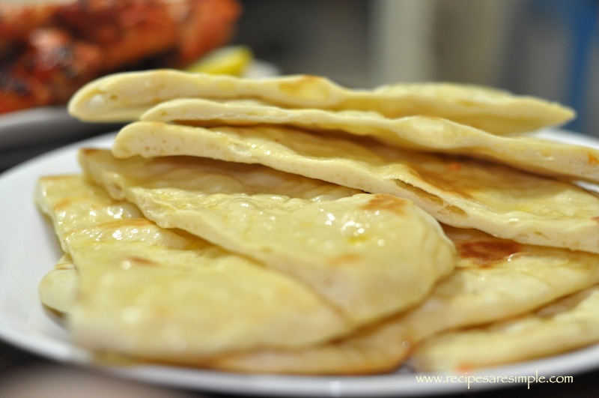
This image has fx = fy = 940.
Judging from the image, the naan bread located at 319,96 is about 16.7 cm long.
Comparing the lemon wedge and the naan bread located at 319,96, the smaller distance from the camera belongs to the naan bread.
